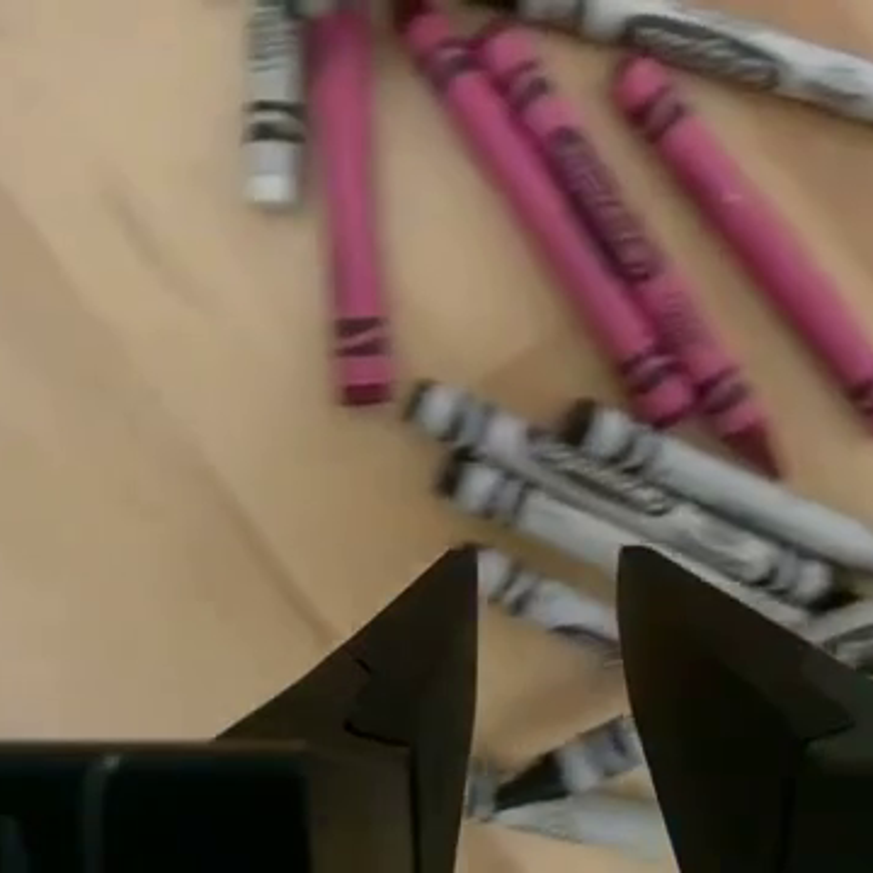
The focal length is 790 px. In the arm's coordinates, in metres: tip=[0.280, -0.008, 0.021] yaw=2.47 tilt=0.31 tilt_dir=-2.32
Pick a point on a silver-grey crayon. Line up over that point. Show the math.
Silver-grey crayon: pixel (452, 415)
Where the gripper would land: (541, 544)
Error right in the image: about -0.015 m
Error up in the image: about 0.022 m
Image right, in the arm's axes = (cos(yaw), sin(yaw)) = (cos(2.47), sin(2.47)) = (-0.783, 0.622)
Image up, in the arm's axes = (-sin(yaw), cos(yaw)) = (-0.622, -0.783)
Move = error right * image right + error up * image up = -0.015 * (-0.783, 0.622) + 0.022 * (-0.622, -0.783) = (-0.002, -0.027) m
Target = tip + move = (0.280, -0.008) + (-0.002, -0.027) = (0.278, -0.035) m
Distance to move = sqrt((-0.002)^2 + (-0.027)^2) = 0.027 m
Lined up before the move (within 0.02 m)? 0.027 >= 0.02, so no
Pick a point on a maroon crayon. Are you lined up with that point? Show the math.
Maroon crayon: pixel (505, 49)
Where the gripper would land: (541, 544)
Error right in the image: about -0.006 m
Error up in the image: about 0.081 m
Image right, in the arm's axes = (cos(yaw), sin(yaw)) = (cos(2.47), sin(2.47)) = (-0.783, 0.622)
Image up, in the arm's axes = (-sin(yaw), cos(yaw)) = (-0.622, -0.783)
Move = error right * image right + error up * image up = -0.006 * (-0.783, 0.622) + 0.081 * (-0.622, -0.783) = (-0.046, -0.067) m
Target = tip + move = (0.280, -0.008) + (-0.046, -0.067) = (0.234, -0.075) m
Distance to move = sqrt((-0.046)^2 + (-0.067)^2) = 0.081 m
Lined up (within 0.02 m)? 0.081 >= 0.02, so no
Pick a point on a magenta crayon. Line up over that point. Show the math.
Magenta crayon: pixel (769, 253)
Where the gripper would land: (541, 544)
Error right in the image: about 0.040 m
Error up in the image: about 0.050 m
Image right, in the arm's axes = (cos(yaw), sin(yaw)) = (cos(2.47), sin(2.47)) = (-0.783, 0.622)
Image up, in the arm's axes = (-sin(yaw), cos(yaw)) = (-0.622, -0.783)
Move = error right * image right + error up * image up = 0.040 * (-0.783, 0.622) + 0.050 * (-0.622, -0.783) = (-0.062, -0.014) m
Target = tip + move = (0.280, -0.008) + (-0.062, -0.014) = (0.218, -0.022) m
Distance to move = sqrt((-0.062)^2 + (-0.014)^2) = 0.064 m
Lined up before the move (within 0.02 m)? 0.064 >= 0.02, so no
